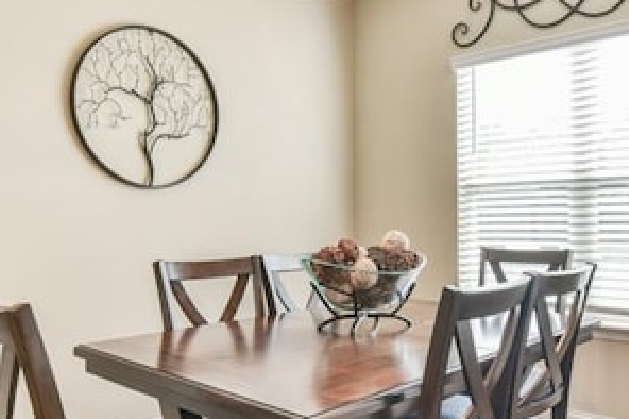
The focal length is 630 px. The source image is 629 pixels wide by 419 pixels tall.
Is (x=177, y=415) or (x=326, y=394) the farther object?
(x=177, y=415)

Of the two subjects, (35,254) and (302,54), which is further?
(302,54)

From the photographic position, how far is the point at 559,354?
1.82m

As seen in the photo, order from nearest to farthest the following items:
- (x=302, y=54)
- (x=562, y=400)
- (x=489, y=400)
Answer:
(x=489, y=400)
(x=562, y=400)
(x=302, y=54)

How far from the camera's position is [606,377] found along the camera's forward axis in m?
2.94

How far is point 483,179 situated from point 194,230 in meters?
1.58

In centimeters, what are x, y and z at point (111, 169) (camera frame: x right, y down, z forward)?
(-92, -18, 291)

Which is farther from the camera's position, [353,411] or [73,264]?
[73,264]

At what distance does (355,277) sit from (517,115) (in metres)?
1.91

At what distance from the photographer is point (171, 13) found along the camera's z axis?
317cm

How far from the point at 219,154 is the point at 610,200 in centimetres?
196

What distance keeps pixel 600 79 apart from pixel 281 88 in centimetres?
170

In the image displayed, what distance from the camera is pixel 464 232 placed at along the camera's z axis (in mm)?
3540

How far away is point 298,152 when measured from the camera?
148 inches

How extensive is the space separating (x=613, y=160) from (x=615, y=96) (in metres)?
0.30

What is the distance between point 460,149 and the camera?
356 centimetres

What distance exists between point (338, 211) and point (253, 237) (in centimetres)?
71

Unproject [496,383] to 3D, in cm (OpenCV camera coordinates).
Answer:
(45, 43, 151)

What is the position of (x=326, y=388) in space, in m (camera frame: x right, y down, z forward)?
(0.03, 0.38, 1.32)

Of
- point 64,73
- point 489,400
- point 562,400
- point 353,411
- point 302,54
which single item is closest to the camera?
point 353,411

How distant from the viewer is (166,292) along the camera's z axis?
2.17 metres

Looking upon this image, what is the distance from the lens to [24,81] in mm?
2683

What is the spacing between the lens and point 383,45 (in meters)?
3.96
